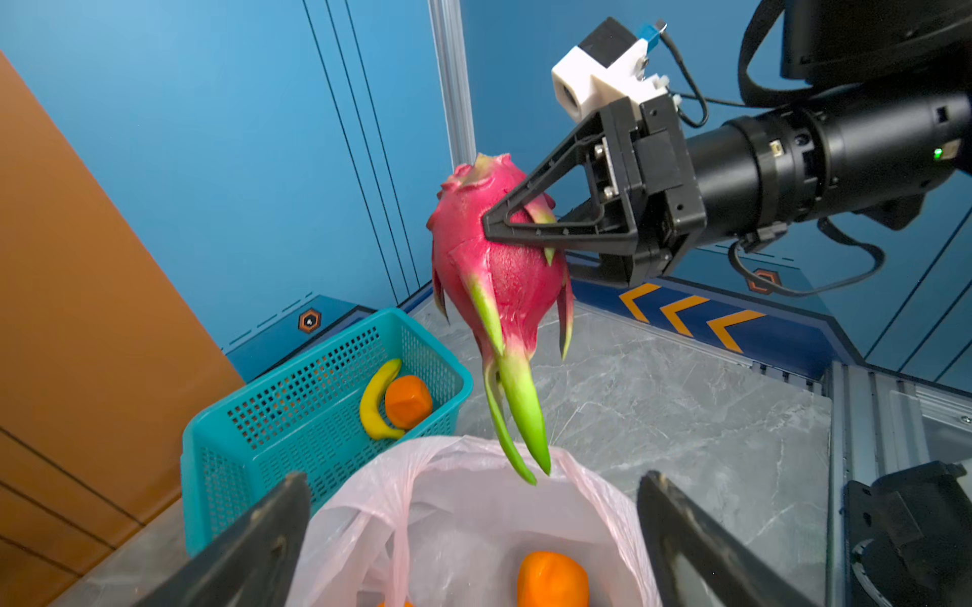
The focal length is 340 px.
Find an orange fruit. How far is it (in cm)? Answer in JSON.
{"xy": [552, 584], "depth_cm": 32.9}
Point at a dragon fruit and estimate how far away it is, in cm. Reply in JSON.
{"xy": [504, 283], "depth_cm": 19.6}
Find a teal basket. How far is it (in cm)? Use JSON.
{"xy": [285, 424], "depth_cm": 56.6}
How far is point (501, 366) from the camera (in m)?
0.19
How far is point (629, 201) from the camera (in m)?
0.16
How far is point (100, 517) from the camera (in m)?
0.47
